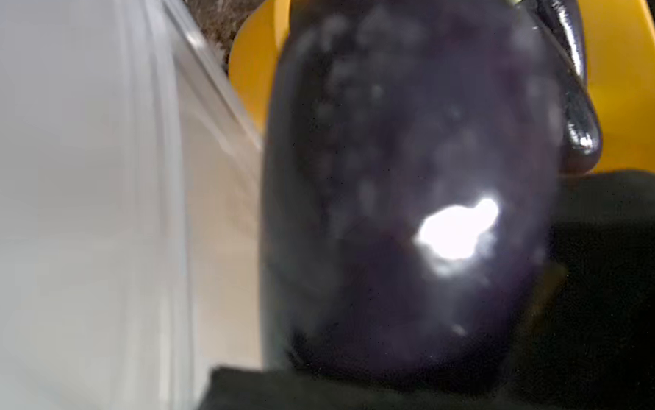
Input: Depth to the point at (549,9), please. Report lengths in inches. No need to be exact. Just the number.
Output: 18
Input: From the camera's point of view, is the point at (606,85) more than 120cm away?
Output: no
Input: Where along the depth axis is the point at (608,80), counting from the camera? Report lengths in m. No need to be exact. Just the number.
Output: 0.49
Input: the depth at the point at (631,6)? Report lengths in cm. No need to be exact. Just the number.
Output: 46
